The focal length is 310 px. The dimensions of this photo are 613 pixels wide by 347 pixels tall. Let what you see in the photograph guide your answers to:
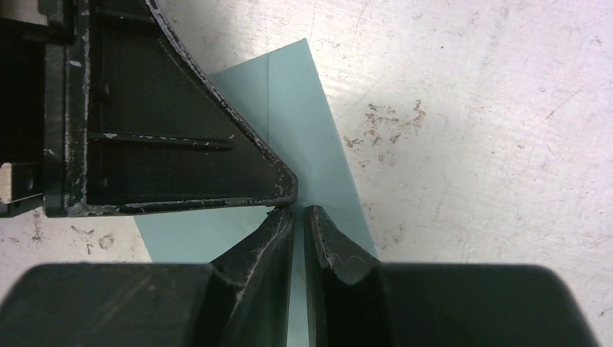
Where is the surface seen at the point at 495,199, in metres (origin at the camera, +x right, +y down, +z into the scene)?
(0.089, 0.013, 0.145)

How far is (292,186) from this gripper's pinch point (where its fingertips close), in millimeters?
18

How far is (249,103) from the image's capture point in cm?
14.7

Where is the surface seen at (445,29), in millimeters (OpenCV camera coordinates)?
(62, -63, 136)

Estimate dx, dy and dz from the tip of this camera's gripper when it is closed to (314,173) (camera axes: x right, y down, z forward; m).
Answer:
(0.008, -0.018, 0.000)

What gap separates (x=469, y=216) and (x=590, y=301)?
0.072 m

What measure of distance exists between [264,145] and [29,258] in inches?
5.88

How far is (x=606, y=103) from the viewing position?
136 mm

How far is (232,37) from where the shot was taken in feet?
0.470

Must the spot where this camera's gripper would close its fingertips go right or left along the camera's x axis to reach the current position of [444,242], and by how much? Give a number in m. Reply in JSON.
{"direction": "right", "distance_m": 0.070}

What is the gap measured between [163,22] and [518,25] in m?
0.143

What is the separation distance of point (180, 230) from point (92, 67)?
0.298 ft

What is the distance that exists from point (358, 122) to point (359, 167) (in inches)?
0.82

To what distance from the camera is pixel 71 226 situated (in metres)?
0.163

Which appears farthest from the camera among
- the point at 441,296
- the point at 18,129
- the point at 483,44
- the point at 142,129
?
the point at 483,44

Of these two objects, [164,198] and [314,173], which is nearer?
[164,198]

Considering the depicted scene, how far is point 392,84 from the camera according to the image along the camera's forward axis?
0.463 ft

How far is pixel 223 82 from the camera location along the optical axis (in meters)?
0.146

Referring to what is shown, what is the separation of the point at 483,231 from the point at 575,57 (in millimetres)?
85

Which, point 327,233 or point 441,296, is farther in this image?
point 327,233

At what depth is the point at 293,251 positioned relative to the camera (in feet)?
0.504

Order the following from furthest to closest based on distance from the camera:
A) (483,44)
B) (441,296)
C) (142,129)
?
(483,44), (142,129), (441,296)

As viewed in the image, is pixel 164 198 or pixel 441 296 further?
pixel 164 198

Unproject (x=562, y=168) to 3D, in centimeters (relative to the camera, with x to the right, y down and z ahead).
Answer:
(11.8, -0.2, 14.1)

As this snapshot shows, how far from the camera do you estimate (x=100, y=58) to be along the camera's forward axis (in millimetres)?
96

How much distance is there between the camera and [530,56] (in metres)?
0.135

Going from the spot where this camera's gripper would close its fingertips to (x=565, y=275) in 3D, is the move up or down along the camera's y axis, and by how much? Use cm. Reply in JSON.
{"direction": "down", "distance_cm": 3.1}
